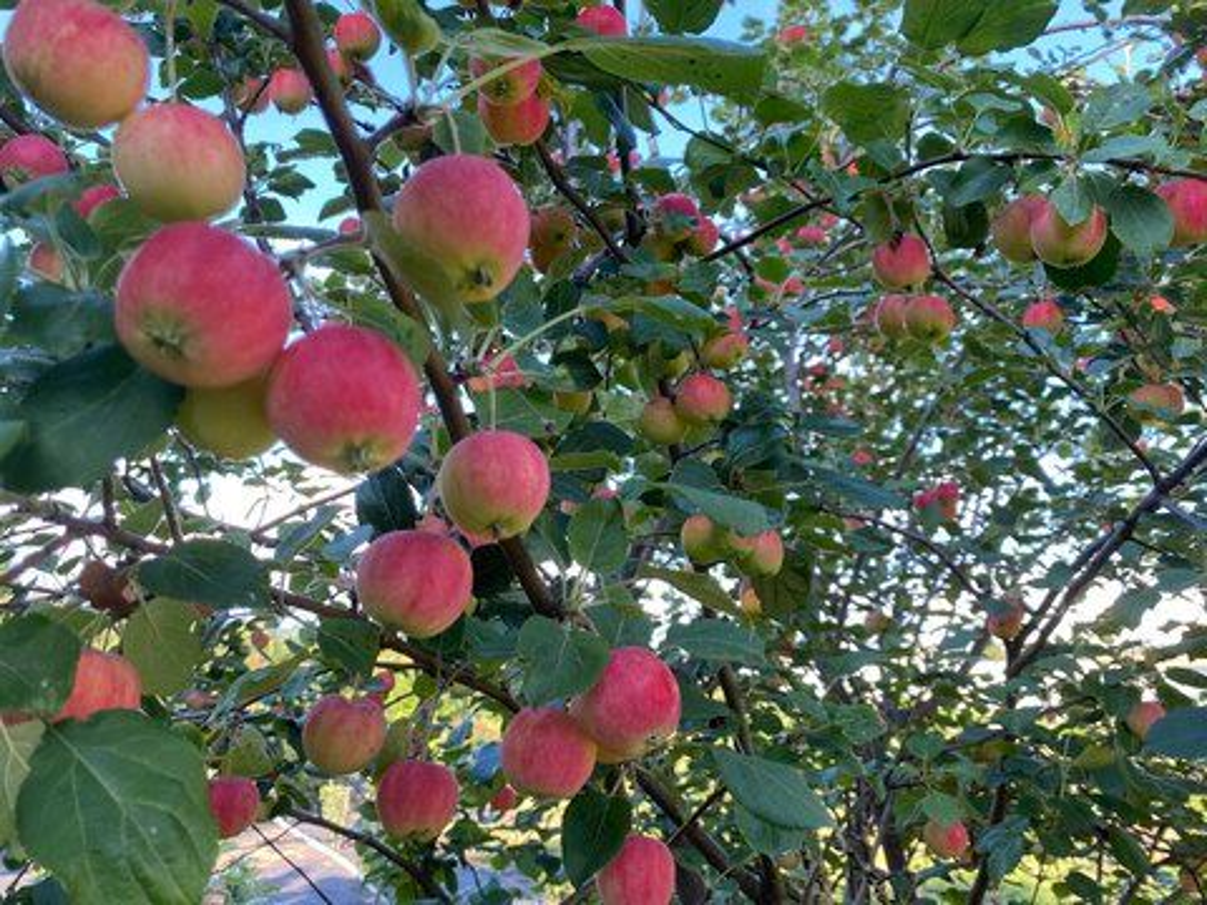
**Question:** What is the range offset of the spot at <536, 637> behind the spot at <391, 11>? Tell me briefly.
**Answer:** Something like 4.1 inches.

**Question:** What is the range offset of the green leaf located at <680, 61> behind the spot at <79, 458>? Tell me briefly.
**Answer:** Something like 3.1 inches.

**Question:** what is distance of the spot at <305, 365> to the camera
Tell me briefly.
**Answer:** Estimated at 19.3 inches.

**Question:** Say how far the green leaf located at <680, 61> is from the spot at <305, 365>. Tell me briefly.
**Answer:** About 6.8 inches, straight-line.

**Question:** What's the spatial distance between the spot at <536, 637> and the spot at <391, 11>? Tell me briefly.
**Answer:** 9.7 inches

